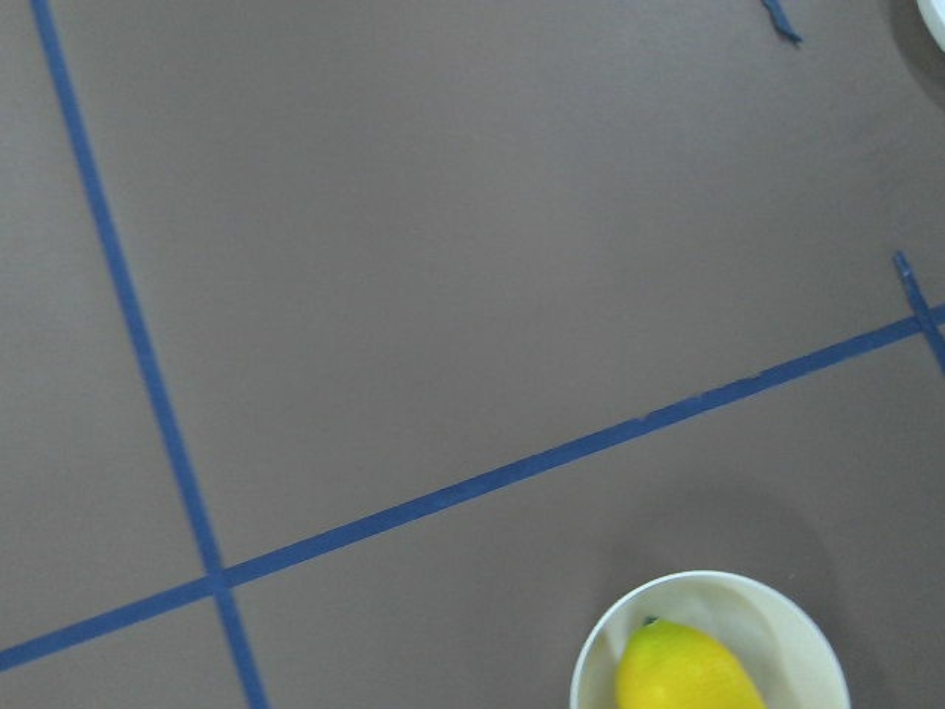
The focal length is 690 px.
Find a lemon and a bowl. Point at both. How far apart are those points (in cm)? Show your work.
Lemon: pixel (674, 668), depth ≈ 30.8 cm
Bowl: pixel (783, 649), depth ≈ 33.4 cm
Offset across the image ≈ 6.1 cm
Depth offset = 33.4 − 30.8 = 2.6 cm
Total distance = √(offset across the image² + depth offset²) = √(6.1² + 2.6²) = 6.6 cm
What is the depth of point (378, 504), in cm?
36.2
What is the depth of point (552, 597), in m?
0.354
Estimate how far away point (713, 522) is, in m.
0.359
